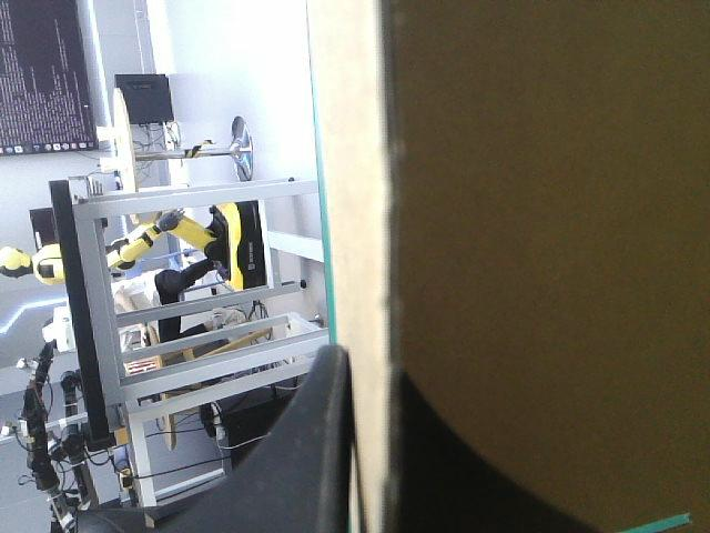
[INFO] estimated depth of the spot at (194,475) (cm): 215
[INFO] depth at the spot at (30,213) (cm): 402
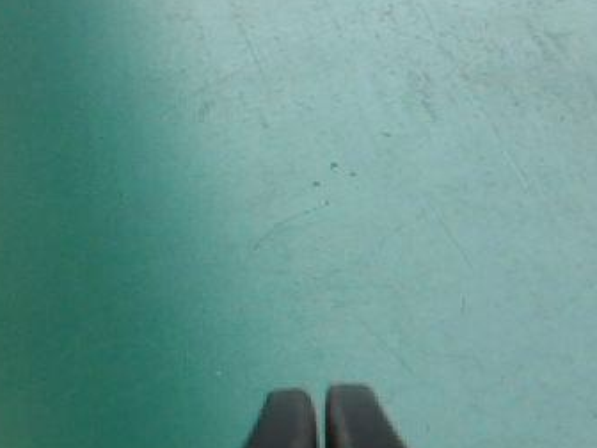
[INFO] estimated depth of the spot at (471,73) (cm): 43
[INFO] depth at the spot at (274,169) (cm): 40
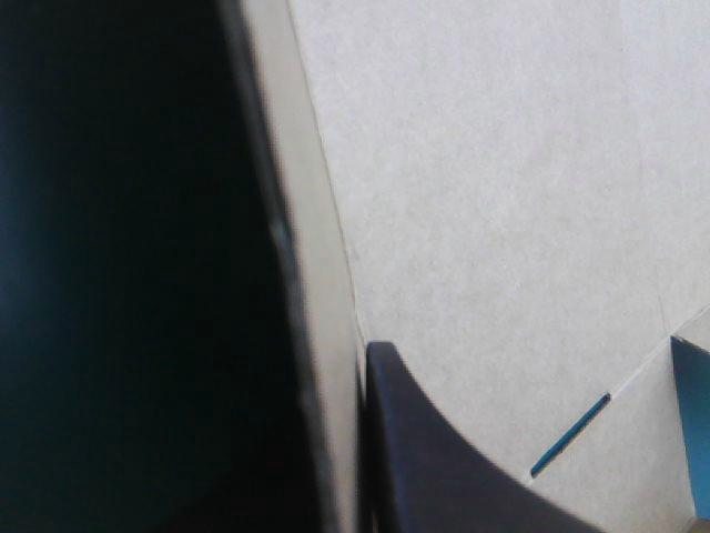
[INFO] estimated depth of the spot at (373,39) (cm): 17
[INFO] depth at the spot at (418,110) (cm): 18
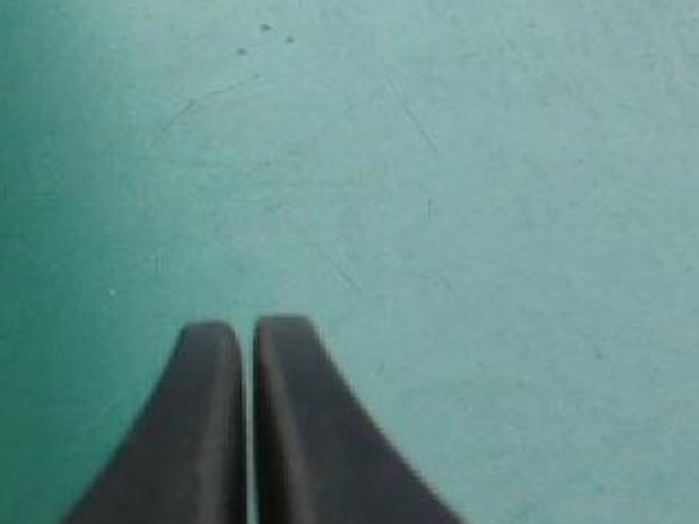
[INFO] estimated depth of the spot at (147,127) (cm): 35
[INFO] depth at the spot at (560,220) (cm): 33
